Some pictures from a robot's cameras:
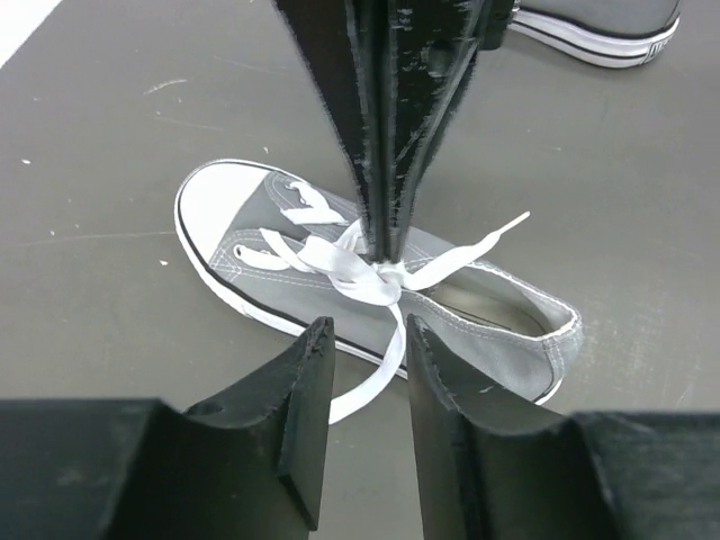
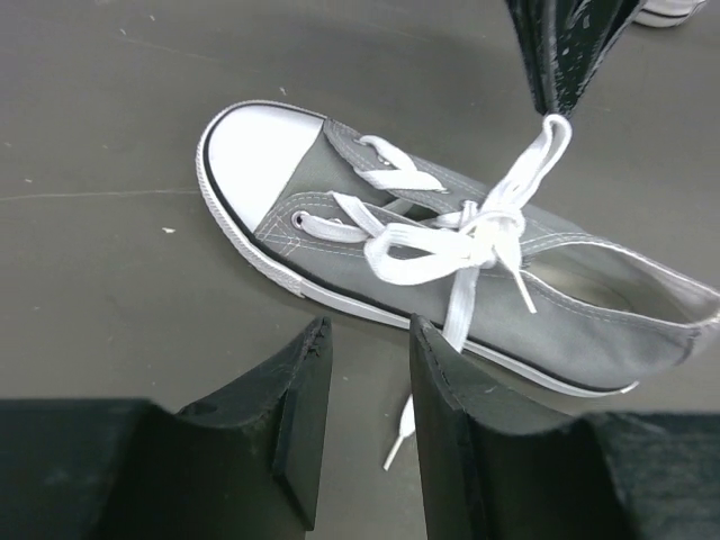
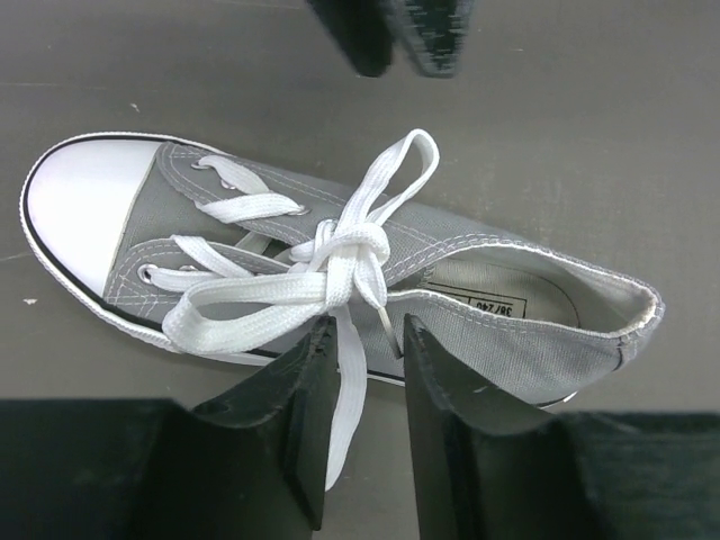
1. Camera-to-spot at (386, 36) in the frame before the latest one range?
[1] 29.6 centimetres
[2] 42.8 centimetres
1
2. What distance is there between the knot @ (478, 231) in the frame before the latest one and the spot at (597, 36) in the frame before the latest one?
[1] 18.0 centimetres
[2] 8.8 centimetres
2
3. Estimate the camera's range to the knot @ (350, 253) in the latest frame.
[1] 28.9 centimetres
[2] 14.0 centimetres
2
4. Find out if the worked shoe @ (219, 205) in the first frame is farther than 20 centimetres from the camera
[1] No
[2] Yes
2
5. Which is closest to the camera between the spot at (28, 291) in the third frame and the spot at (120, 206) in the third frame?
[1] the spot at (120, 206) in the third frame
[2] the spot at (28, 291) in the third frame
1
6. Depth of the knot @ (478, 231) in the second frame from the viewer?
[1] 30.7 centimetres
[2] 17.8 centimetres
2
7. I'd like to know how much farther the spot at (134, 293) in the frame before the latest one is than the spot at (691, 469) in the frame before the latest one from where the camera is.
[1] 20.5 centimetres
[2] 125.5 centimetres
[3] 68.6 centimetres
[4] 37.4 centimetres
1
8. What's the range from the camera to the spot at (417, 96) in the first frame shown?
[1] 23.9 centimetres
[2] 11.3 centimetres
2
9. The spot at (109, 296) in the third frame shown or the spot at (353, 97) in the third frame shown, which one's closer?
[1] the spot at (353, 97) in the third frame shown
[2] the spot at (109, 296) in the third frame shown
2
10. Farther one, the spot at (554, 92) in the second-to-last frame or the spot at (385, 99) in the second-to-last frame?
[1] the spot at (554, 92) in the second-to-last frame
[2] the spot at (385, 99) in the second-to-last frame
2
